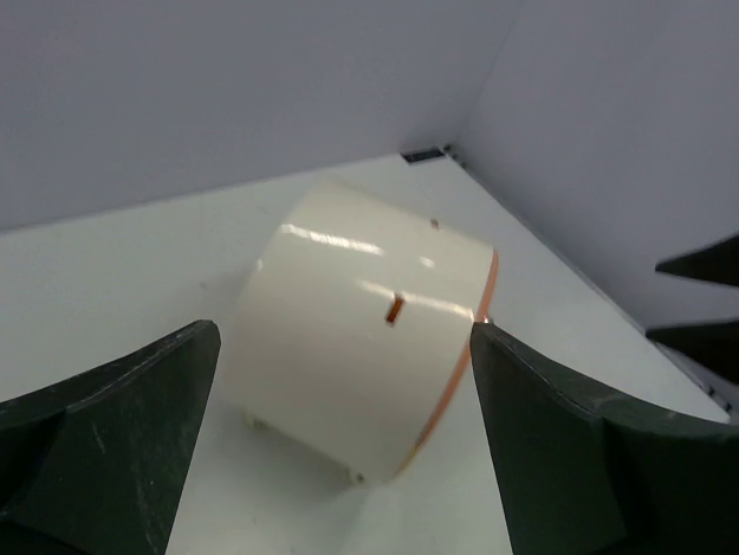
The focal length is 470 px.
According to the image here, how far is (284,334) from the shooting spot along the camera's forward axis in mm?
332

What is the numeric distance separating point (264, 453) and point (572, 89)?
771 millimetres

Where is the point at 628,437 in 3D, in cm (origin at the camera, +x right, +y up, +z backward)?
(3.5, -2.2, -6.4)

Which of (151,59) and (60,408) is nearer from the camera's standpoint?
(60,408)

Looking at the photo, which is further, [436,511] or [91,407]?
[436,511]

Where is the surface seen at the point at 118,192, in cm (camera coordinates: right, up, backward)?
(-33.9, 11.5, -61.7)

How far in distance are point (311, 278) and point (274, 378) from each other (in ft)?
0.258

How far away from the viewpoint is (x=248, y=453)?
474 millimetres

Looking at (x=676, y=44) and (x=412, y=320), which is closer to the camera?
(x=412, y=320)

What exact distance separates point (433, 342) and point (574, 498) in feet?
0.805

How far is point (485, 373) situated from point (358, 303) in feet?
0.659

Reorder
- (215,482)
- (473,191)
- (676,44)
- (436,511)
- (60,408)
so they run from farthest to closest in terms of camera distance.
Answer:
(473,191) > (676,44) > (436,511) > (215,482) > (60,408)

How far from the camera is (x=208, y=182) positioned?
70.0 centimetres

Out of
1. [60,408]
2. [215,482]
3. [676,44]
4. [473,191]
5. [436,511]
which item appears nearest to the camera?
[60,408]

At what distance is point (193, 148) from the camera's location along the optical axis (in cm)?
64.0

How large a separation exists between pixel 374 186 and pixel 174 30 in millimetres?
411

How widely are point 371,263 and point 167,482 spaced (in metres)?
0.250

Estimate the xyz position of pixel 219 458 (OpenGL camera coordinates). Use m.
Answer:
(-0.152, -0.183, -0.462)

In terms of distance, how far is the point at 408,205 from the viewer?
82.7cm

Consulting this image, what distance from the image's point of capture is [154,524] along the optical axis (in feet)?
0.346

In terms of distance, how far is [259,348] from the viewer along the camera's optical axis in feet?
1.107

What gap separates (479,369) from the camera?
14.1cm

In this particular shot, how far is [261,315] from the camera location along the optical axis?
1.095 ft
